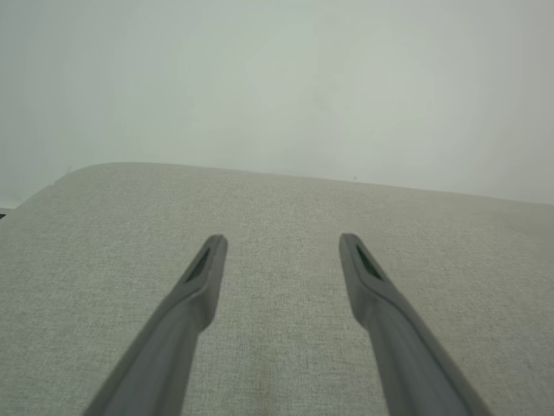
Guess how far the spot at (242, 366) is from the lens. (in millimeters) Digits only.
186

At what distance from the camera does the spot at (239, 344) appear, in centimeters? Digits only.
19.7

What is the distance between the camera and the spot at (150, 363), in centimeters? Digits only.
6.0

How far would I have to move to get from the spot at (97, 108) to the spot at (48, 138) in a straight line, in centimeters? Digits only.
17.0

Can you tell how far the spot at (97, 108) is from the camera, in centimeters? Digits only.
66.9

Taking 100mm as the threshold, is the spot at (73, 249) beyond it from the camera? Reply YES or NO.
YES

